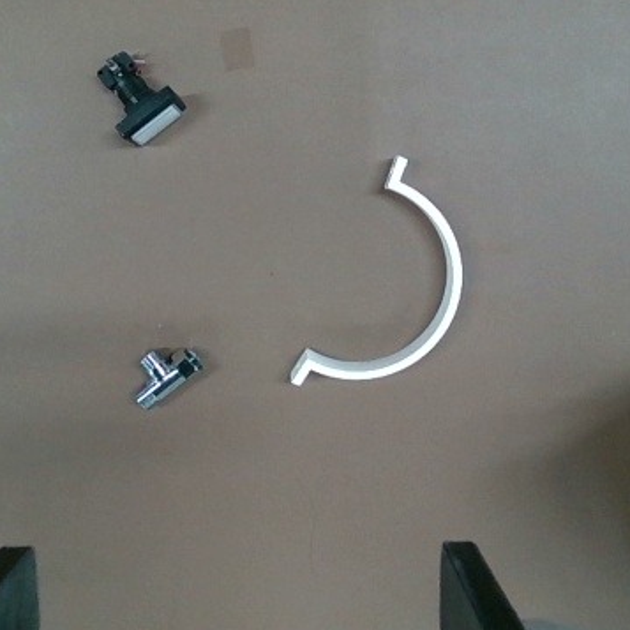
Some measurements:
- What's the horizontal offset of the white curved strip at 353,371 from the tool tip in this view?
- 2.5 inches to the right
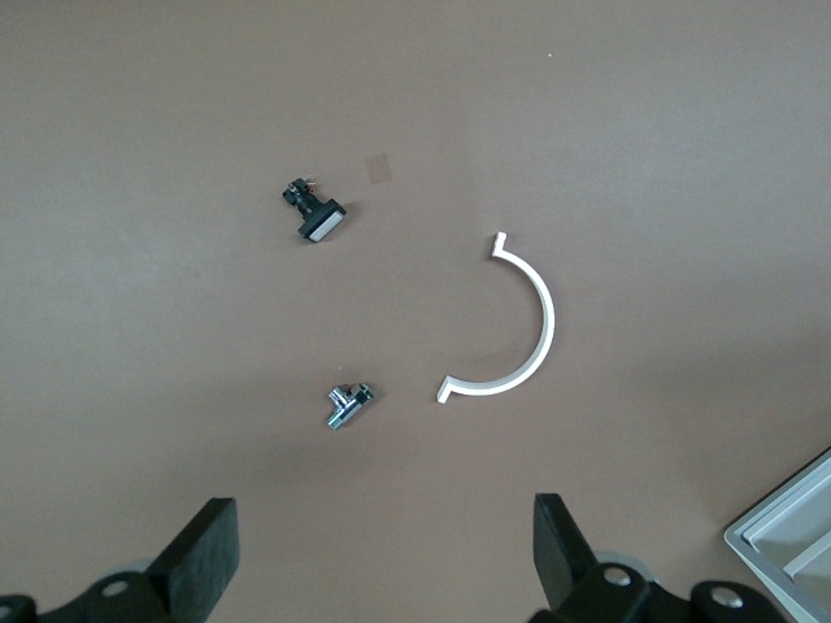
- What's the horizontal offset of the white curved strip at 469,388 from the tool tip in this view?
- 2.5 inches to the right
